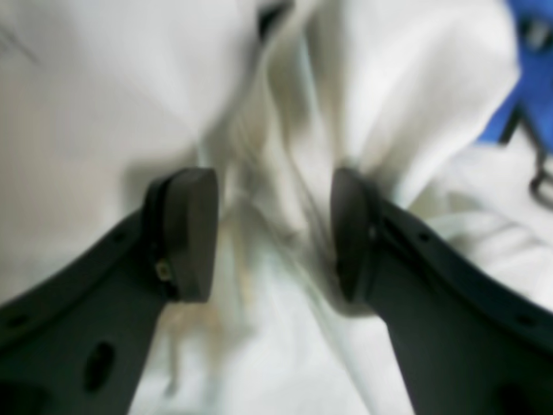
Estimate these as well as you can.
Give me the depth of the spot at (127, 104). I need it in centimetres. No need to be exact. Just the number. 13
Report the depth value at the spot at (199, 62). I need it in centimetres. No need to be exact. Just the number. 14
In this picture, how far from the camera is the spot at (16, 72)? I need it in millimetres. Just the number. 124
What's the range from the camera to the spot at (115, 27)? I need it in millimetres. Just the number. 130
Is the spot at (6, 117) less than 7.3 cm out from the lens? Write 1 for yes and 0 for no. 0
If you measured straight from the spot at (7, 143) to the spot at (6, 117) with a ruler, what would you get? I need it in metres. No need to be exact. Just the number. 0.01
